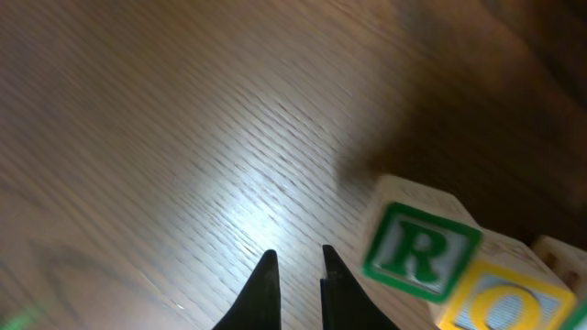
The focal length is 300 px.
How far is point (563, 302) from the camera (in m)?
0.085
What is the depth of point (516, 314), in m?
0.088
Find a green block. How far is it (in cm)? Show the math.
Location: (420, 252)
Endpoints: (374, 234), (464, 269)
Span in the image = sqrt((464 - 374)^2 + (269 - 234)^2) = 97 px
True span: about 2.7 cm
Distance = focal length * true span / span in the image = 300 * 2.7 / 97 = 8.4 cm
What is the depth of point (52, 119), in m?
0.153
